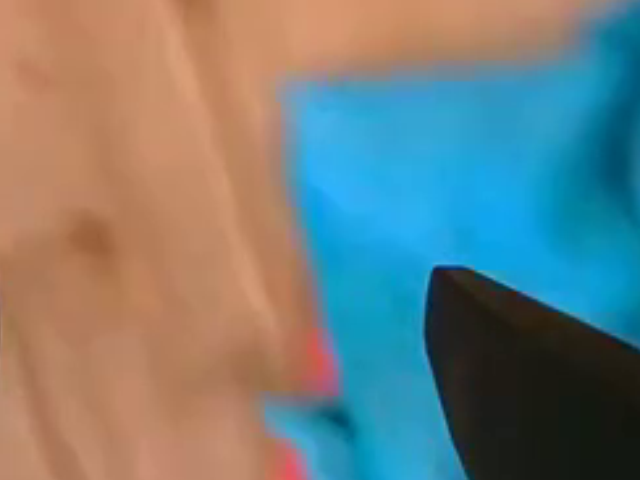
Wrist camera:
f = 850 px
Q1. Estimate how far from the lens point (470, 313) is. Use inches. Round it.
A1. approx. 4 inches

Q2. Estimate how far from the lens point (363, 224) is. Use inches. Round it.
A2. approx. 11 inches

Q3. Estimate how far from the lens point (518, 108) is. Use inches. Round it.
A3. approx. 11 inches

